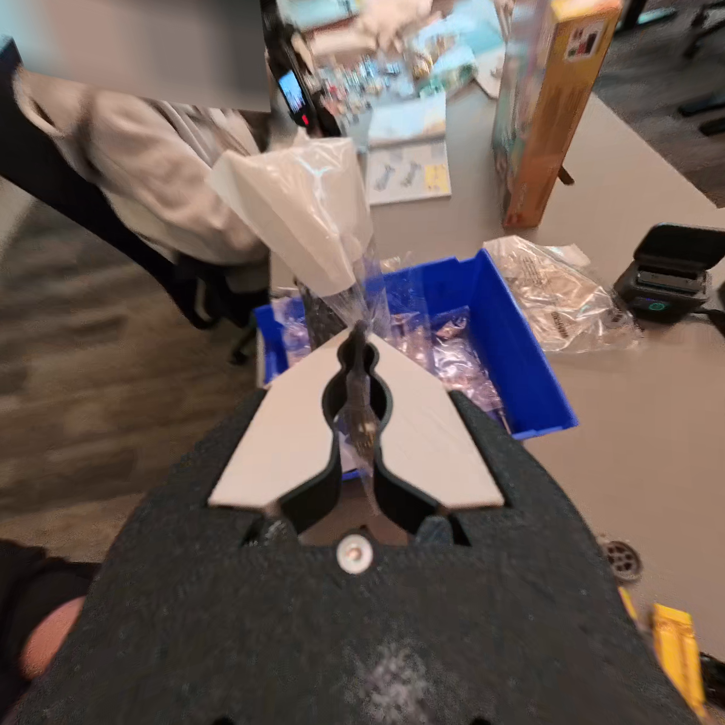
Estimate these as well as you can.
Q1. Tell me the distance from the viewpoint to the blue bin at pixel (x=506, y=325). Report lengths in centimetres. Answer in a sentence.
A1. It's roughly 32.9 centimetres from the lens.

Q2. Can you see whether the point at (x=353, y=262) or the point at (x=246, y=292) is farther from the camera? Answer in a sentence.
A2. I think the point at (x=246, y=292).

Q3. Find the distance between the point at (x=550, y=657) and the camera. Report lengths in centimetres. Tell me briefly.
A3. Estimated at 4.1 centimetres.

